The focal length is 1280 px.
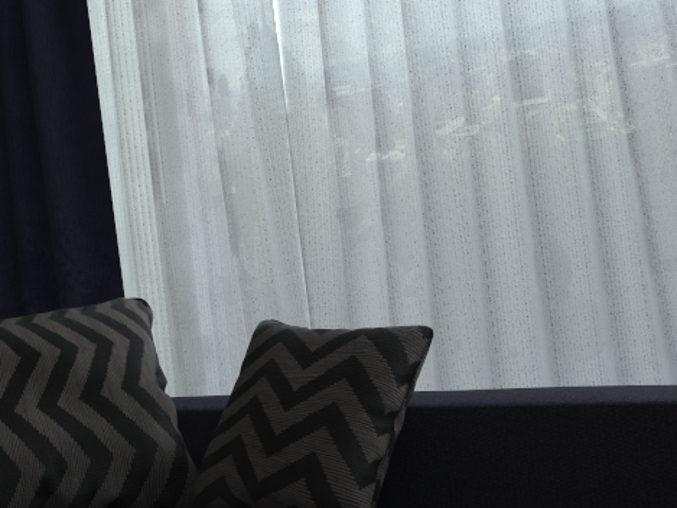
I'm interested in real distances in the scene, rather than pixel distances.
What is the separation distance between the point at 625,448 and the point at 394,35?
132cm

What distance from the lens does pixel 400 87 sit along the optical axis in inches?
121

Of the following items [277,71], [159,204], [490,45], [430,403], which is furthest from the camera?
[159,204]

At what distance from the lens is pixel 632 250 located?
2.77 metres

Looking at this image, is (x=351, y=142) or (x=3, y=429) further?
(x=351, y=142)

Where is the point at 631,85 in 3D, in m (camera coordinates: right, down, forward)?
(0.61, -0.35, 2.67)

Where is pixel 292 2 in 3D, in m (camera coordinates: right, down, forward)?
(-0.12, -0.64, 3.18)

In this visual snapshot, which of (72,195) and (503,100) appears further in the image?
(72,195)

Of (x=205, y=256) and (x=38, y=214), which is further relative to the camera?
(x=38, y=214)

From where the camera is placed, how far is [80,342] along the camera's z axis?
8.30 ft

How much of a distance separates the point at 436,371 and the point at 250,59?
3.06 ft

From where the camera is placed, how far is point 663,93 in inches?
106

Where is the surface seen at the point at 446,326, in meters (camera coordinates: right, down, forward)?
(0.25, 0.17, 2.99)

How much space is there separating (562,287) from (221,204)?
101 cm

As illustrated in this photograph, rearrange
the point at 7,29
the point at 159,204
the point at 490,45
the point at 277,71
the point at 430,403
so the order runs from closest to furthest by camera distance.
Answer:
the point at 430,403, the point at 490,45, the point at 277,71, the point at 159,204, the point at 7,29

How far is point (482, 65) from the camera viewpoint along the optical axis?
2.92m

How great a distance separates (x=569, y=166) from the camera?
284 centimetres

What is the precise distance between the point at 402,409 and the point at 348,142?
100cm

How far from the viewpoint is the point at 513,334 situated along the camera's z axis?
293cm

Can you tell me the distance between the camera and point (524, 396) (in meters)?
2.23

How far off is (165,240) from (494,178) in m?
0.98

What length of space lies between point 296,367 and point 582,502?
0.55 meters

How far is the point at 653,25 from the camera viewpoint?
270 cm
